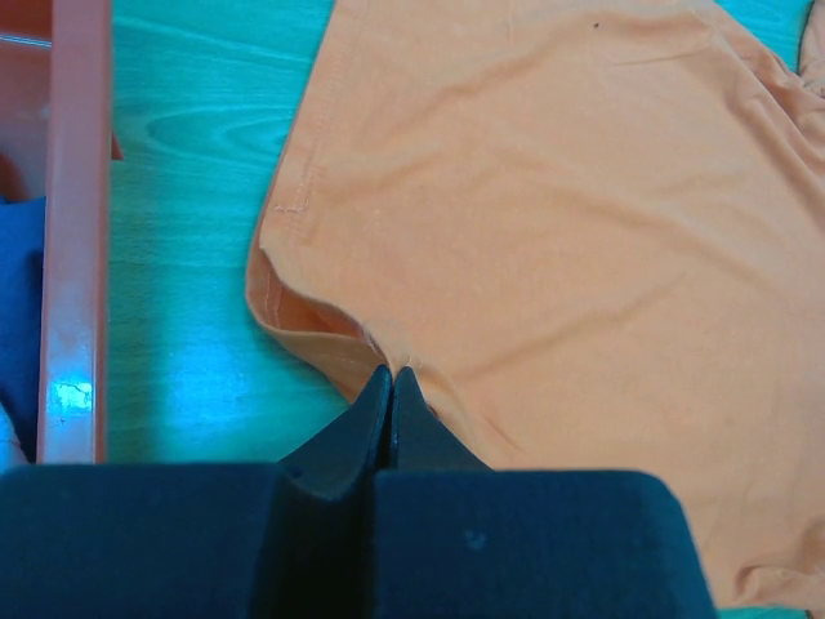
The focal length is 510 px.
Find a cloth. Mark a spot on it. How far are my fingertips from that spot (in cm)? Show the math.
Where the fingertips would meet: pixel (394, 379), depth ~ 14.9 cm
Cloth: pixel (21, 219), depth ~ 14.7 cm
Forward = object depth - fingertip depth = 14.7 - 14.9 = -0.2 cm
Right of the fingertips ~ -11.0 cm
Down from the fingertips ~ -4.7 cm
Total distance = sqrt(forward**2 + right**2 + down**2) = sqrt((-0.2)**2 + (-11.0)**2 + (-4.7)**2) = 12.0 cm
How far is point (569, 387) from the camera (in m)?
0.270
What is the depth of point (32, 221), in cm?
14.7
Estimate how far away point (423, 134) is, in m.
0.273
